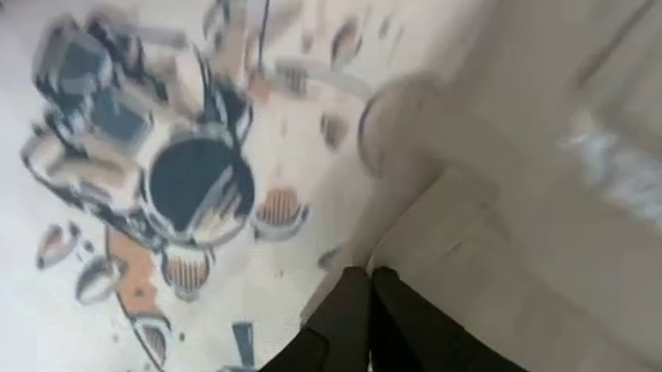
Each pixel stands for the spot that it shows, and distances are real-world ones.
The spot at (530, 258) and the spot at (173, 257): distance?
83 mm

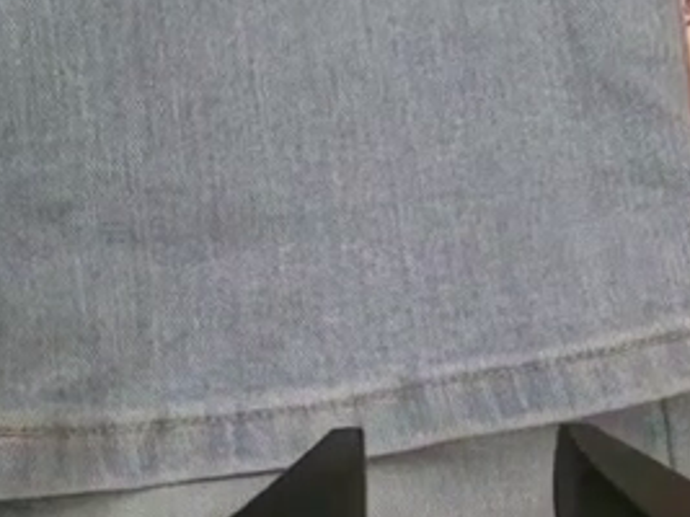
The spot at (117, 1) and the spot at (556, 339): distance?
123 mm

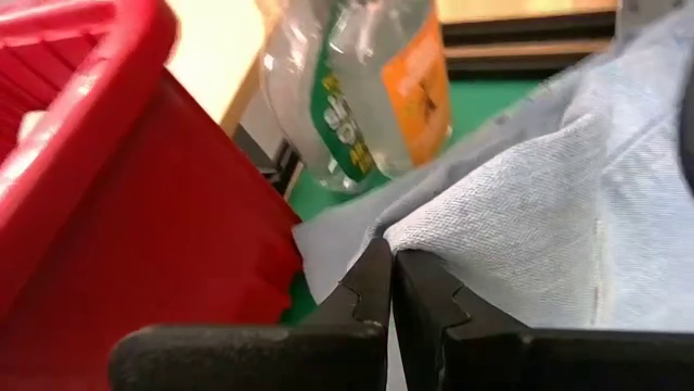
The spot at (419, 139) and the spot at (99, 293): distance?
230 mm

